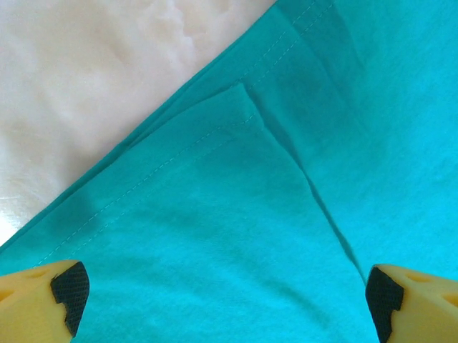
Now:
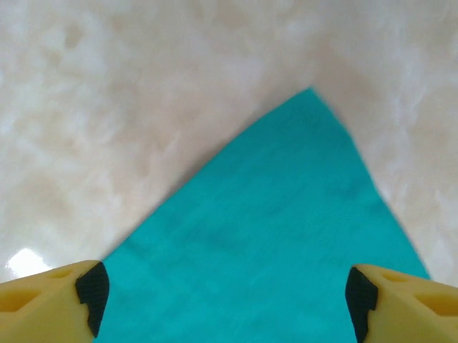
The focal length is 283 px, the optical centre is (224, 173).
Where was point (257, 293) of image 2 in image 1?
[345, 166]
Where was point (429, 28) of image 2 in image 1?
out of view
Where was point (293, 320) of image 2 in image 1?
[378, 197]
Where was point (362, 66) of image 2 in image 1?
out of view
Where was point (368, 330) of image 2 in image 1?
on the gripper
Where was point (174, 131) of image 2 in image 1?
out of view
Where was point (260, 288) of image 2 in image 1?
[348, 161]
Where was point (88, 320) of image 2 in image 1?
on the gripper
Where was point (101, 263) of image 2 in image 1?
on the gripper
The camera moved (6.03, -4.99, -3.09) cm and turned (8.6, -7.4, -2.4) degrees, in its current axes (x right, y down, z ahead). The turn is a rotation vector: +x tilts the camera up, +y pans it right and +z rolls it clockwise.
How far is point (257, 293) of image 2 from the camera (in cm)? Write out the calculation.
Match in image 1: (345, 166)
Lens distortion: small
With the camera's turn undone = (345, 166) rotated by (-8.6, 7.4, 2.4) degrees = (392, 216)
Shift in x = 392 - 257 = 135 px
Pixels from centre = 392 - 224 = 168 px
Depth = (focal length · move right - pixels from centre · move ahead) / shift = (283 · 6.03 - 168 · (-3.09)) / 135 = (1706.49 - (-519.12)) / 135 = 2225.61 / 135 = 16.5 cm
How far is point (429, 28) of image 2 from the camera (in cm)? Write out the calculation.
Match in image 1: out of view, so can't triangulate
Depth ≈ 17.2 cm
